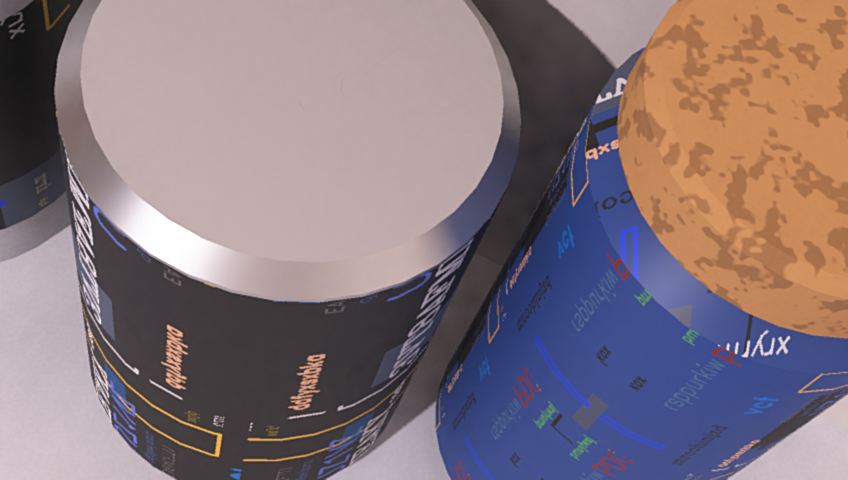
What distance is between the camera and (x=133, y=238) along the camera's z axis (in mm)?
169

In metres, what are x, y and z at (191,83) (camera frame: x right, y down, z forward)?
(-0.035, -0.024, 0.179)

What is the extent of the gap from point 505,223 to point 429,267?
0.112 meters

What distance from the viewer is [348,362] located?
197 mm

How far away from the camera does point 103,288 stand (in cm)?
19.6

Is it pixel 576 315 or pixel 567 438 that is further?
pixel 567 438

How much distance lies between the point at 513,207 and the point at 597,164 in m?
0.105

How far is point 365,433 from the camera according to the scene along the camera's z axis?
247 mm

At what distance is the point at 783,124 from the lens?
161 millimetres

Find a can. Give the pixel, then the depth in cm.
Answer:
(274, 215), 17.1 cm

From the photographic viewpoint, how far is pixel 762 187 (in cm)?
15.5

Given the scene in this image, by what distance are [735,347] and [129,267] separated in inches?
3.55

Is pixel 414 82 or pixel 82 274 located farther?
pixel 82 274

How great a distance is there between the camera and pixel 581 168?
0.179m

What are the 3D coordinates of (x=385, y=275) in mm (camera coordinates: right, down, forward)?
(-6, 5, 173)

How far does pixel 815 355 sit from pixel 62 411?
6.63 inches

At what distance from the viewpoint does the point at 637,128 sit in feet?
0.536

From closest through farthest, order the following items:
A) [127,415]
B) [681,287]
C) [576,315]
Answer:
[681,287] → [576,315] → [127,415]
